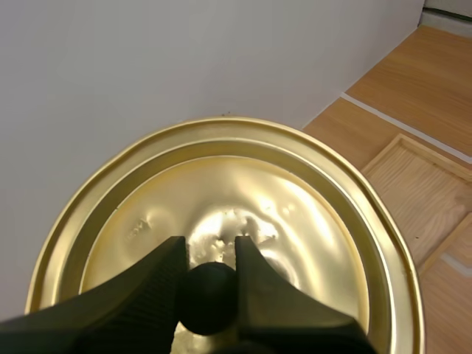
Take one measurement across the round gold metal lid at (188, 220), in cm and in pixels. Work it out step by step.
Actual size ≈ 15.2 cm
Edge pixels: (66, 206), (404, 245)
Apparent size = √((404 - 66)² + (245 - 206)²) = 340 px
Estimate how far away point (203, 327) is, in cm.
10.8
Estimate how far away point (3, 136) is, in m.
0.286
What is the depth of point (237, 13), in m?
0.375
